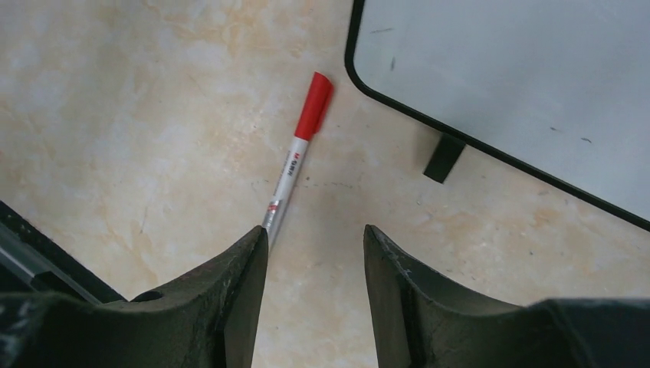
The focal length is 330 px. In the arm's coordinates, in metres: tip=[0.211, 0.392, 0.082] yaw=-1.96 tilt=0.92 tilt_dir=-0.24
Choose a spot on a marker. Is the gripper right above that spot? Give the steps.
Marker: at (287, 185)
Going straight down, the gripper lands at: (337, 221)
Gap right in the image ~ -0.031 m
Gap up in the image ~ 0.023 m
Image right, in the arm's axes = (cos(yaw), sin(yaw)) = (cos(-1.96), sin(-1.96)) = (-0.379, -0.925)
Image up, in the arm's axes = (-sin(yaw), cos(yaw)) = (0.925, -0.379)
Move = gap right * image right + gap up * image up = -0.031 * (-0.379, -0.925) + 0.023 * (0.925, -0.379) = (0.033, 0.020) m
New position = tip + move = (0.211, 0.392) + (0.033, 0.020) = (0.244, 0.412) m
Distance to move = sqrt(0.033**2 + 0.020**2) = 0.039 m
Lined up (within 0.02 m)? 0.039 >= 0.02, so no
